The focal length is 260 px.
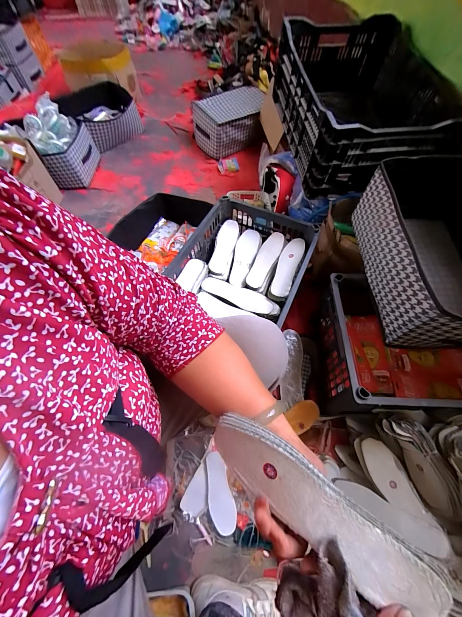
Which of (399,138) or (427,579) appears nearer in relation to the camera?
(427,579)

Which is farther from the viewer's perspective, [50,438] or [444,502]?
[444,502]

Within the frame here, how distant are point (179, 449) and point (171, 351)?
52.3 centimetres

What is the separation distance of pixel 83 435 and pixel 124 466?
0.217 ft

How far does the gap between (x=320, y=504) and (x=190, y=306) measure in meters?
0.256

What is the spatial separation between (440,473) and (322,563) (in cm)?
53.6

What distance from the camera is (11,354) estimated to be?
0.548 ft

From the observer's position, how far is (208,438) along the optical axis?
719 millimetres

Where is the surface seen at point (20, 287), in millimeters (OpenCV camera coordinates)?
(-145, -15, 176)

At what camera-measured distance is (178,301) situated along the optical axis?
33.6 cm

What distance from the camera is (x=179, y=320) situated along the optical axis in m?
0.333

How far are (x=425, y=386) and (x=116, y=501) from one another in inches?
32.29

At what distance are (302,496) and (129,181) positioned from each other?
1.556 m

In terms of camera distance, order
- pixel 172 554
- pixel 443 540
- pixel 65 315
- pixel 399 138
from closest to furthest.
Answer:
pixel 65 315 < pixel 443 540 < pixel 172 554 < pixel 399 138

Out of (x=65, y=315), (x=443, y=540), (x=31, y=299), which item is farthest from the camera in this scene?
(x=443, y=540)

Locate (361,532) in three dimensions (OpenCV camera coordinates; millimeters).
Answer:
(113, 193, 220)

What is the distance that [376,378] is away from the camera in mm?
749

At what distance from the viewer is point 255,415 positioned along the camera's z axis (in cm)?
30.5

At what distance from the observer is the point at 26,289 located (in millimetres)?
179

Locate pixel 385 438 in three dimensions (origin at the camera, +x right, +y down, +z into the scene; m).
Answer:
(0.380, 0.320, 0.628)

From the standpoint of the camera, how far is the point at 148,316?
29.0cm

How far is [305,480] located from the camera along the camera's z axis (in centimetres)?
24.2

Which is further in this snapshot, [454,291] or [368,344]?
[368,344]
